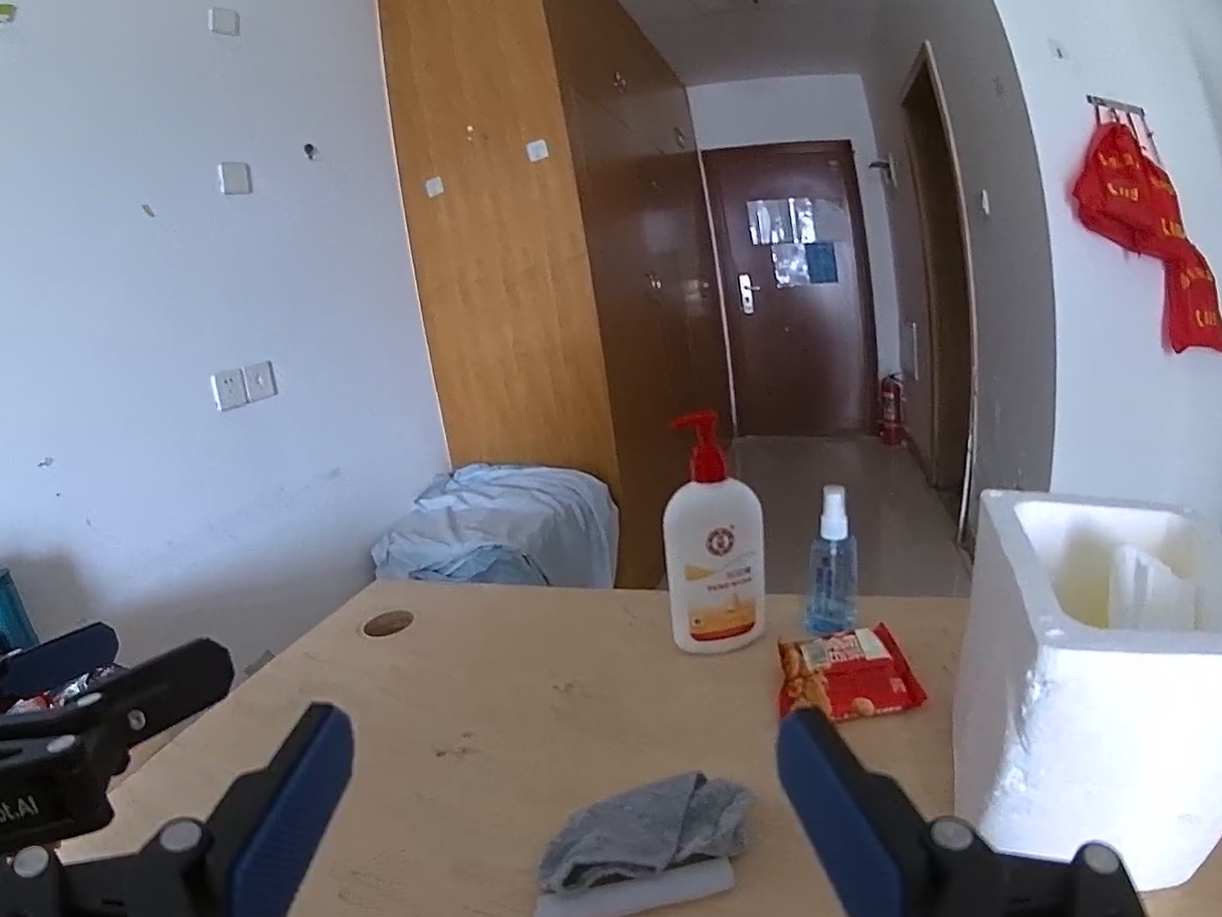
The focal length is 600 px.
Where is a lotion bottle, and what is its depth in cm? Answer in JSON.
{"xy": [710, 515], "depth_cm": 43.6}
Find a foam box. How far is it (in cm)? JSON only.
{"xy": [1057, 692], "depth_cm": 16.6}
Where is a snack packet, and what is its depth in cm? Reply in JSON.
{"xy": [852, 674], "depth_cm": 38.8}
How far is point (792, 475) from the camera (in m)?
3.136
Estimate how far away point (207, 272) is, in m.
1.056
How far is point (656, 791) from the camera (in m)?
0.333
